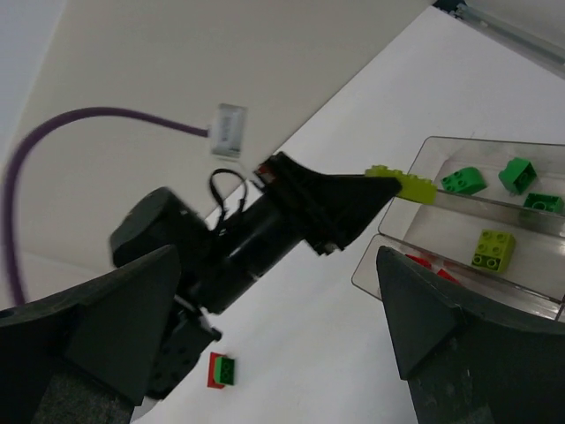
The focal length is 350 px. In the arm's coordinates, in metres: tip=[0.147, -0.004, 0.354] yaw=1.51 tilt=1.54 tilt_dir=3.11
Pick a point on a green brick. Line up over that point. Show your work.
Green brick: pixel (495, 246)
Where the gripper would land: (528, 379)
Error right in the picture ≈ 0.024 m, after correcting for the viewing angle (in raw pixels, the point is left of the landing spot)
Error up in the picture ≈ 0.133 m
Picture right, in the arm's axes = (cos(yaw), sin(yaw)) = (cos(1.51), sin(1.51)) = (0.061, 0.998)
Picture up, in the arm's axes = (-sin(yaw), cos(yaw)) = (-0.998, 0.061)
Move = error right × picture right + error up × picture up = 0.024 × (0.061, 0.998) + 0.133 × (-0.998, 0.061) = (-0.131, 0.032) m
Goal = tip + move = (0.147, -0.004) + (-0.131, 0.032) = (0.016, 0.028) m
Distance to move = √((-0.131)² + 0.032²) = 0.135 m
Lined up already (within 0.02 m)? 0.135 ≥ 0.02, so no
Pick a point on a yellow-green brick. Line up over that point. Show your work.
Yellow-green brick: pixel (418, 190)
Where the gripper would land: (528, 379)
Error right in the picture ≈ 0.006 m, after correcting for the viewing angle (in raw pixels, the point is left of the landing spot)
Error up in the picture ≈ 0.142 m
Picture right, in the arm's axes = (cos(yaw), sin(yaw)) = (cos(1.51), sin(1.51)) = (0.061, 0.998)
Picture up, in the arm's axes = (-sin(yaw), cos(yaw)) = (-0.998, 0.061)
Move = error right × picture right + error up × picture up = 0.006 × (0.061, 0.998) + 0.142 × (-0.998, 0.061) = (-0.141, 0.015) m
Goal = tip + move = (0.147, -0.004) + (-0.141, 0.015) = (0.006, 0.011) m
Distance to move = √((-0.141)² + 0.015²) = 0.142 m
Lined up already (within 0.02 m)? 0.142 ≥ 0.02, so no
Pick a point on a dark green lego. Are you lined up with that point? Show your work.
Dark green lego: pixel (465, 181)
Where the gripper would land: (528, 379)
Error right in the picture ≈ 0.021 m, after correcting for the viewing angle (in raw pixels, the point is left of the landing spot)
Error up in the picture ≈ 0.236 m
Picture right, in the arm's axes = (cos(yaw), sin(yaw)) = (cos(1.51), sin(1.51)) = (0.061, 0.998)
Picture up, in the arm's axes = (-sin(yaw), cos(yaw)) = (-0.998, 0.061)
Move = error right × picture right + error up × picture up = 0.021 × (0.061, 0.998) + 0.236 × (-0.998, 0.061) = (-0.234, 0.035) m
Goal = tip + move = (0.147, -0.004) + (-0.234, 0.035) = (-0.087, 0.031) m
Distance to move = √((-0.234)² + 0.035²) = 0.237 m
Lined up (within 0.02 m)? 0.237 ≥ 0.02, so no
